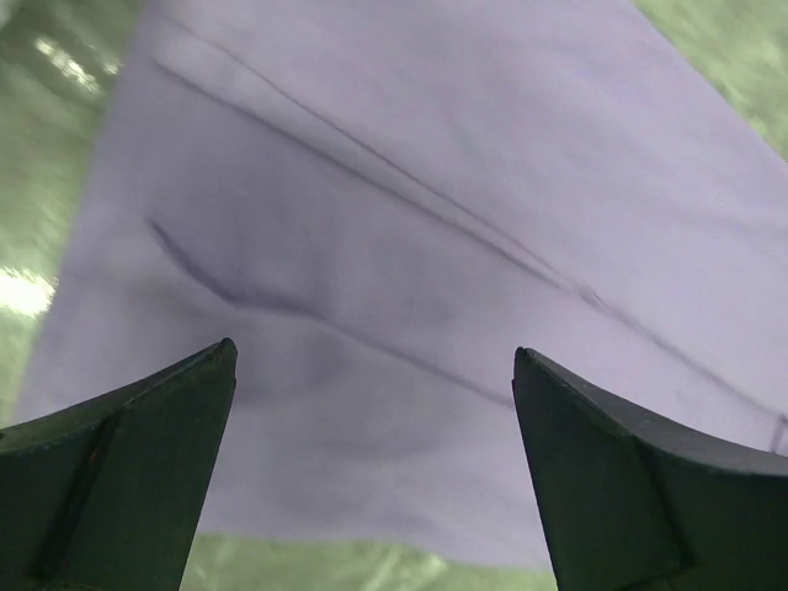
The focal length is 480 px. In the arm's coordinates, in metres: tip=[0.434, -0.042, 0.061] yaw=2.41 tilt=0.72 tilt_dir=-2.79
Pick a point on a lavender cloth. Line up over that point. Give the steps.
Lavender cloth: at (411, 216)
Spot straight below the gripper: (333, 314)
Gap right in the picture: about 0.032 m
Gap up in the picture: about 0.038 m
Picture right, in the arm's axes = (cos(yaw), sin(yaw)) = (cos(2.41), sin(2.41)) = (-0.744, 0.668)
Picture up, in the arm's axes = (-sin(yaw), cos(yaw)) = (-0.668, -0.744)
Move = gap right * picture right + gap up * picture up = 0.032 * (-0.744, 0.668) + 0.038 * (-0.668, -0.744) = (-0.049, -0.007) m
New position = tip + move = (0.434, -0.042) + (-0.049, -0.007) = (0.385, -0.049) m
Distance to move = sqrt((-0.049)^2 + (-0.007)^2) = 0.049 m
Lined up already (within 0.02 m)? 0.049 >= 0.02, so no
